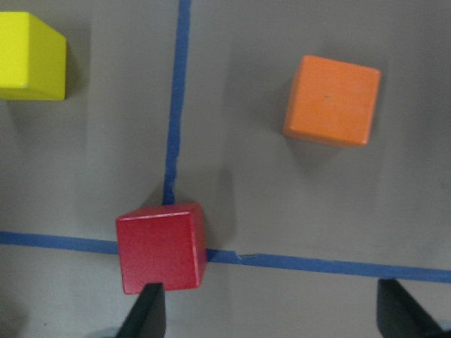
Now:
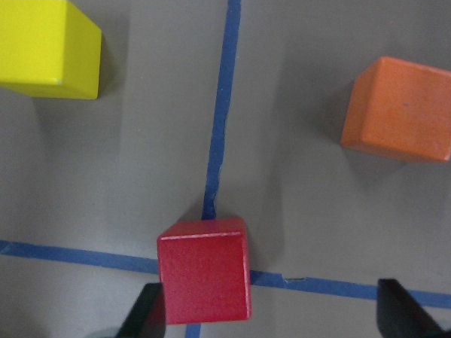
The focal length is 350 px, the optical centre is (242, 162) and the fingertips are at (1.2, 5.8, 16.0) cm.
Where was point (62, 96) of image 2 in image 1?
[32, 99]
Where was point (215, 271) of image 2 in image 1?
[168, 246]
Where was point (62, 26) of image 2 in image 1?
[25, 37]
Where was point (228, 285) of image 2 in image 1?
[179, 258]
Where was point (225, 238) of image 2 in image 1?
[175, 217]
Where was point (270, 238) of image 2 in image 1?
[224, 219]
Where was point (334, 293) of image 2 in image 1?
[282, 267]
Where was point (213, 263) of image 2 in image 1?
[166, 239]
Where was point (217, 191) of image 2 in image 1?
[175, 179]
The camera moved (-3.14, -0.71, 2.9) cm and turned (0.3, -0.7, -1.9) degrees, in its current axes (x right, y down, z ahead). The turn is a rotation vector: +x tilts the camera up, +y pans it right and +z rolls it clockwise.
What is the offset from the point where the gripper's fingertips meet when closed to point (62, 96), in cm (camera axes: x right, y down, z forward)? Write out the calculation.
Same point in image 1: (32, 99)
Lens distortion: small
With the camera's turn undone = (32, 99) rotated by (-0.3, 0.7, 1.9) degrees = (40, 95)
Shift in x = 40 - 62 = -22 px
Pixels from centre = 40 - 242 = -202 px
Depth = (focal length * move right - pixels from centre * move ahead) / shift = (350 * (-3.14) - (-202) * 2.9) / (-22) = (-1099 - (-585.8)) / (-22) = -513.2 / (-22) = 23.3 cm
Right of the camera = (x - centre x) * depth / focal length = (62 - 242) * 23.3 / 350 = -12.0 cm
Down from the camera = (y - centre y) * depth / focal length = (96 - 162) * 23.3 / 350 = -4.4 cm
Offset = (right, down, depth) - fingertips = (-12.0, -4.4, 23.3) - (1.2, 5.8, 16.0) = (-13.2, -10.2, 7.3) cm
Between the fingers? no
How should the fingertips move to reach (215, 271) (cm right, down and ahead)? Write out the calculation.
Same point in image 1: (168, 246)
Lens distortion: small
With the camera's turn undone = (168, 246) rotated by (-0.3, 0.7, 1.9) degrees = (170, 245)
Shift in x = 170 - 215 = -45 px
Pixels from centre = 170 - 242 = -72 px
Depth = (focal length * move right - pixels from centre * move ahead) / shift = (350 * (-3.14) - (-72) * 2.9) / (-45) = (-1099 - (-208.8)) / (-45) = -890.2 / (-45) = 19.8 cm
Right of the camera = (x - centre x) * depth / focal length = (215 - 242) * 19.8 / 350 = -1.5 cm
Down from the camera = (y - centre y) * depth / focal length = (271 - 162) * 19.8 / 350 = 6.2 cm
Offset = (right, down, depth) - fingertips = (-1.5, 6.2, 19.8) - (1.2, 5.8, 16.0) = (-2.7, 0.4, 3.8) cm
Between the fingers? no
